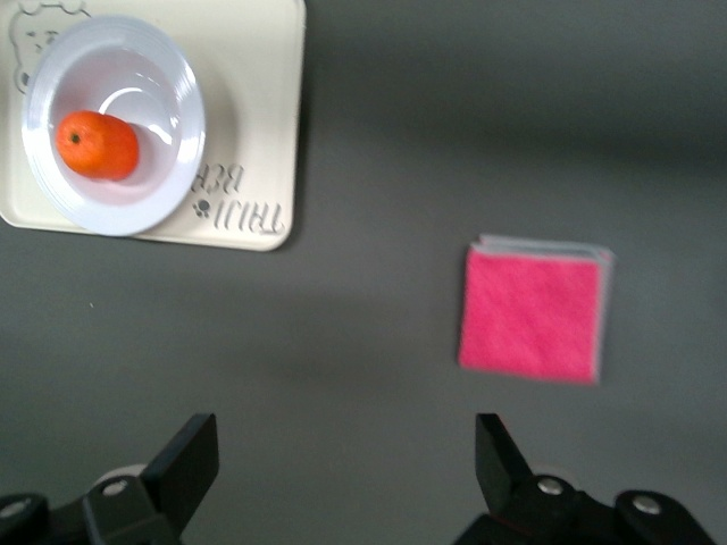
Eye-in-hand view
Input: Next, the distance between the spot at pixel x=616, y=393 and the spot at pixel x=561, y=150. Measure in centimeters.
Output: 22.7 cm
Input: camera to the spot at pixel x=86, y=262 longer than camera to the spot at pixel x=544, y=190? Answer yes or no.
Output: yes
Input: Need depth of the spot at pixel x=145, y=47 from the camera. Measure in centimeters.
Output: 45.2 cm
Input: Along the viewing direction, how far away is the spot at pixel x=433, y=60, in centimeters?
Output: 40.8 cm
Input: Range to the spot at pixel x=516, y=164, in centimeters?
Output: 40.0 cm
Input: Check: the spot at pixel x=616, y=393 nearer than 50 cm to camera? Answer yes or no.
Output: yes
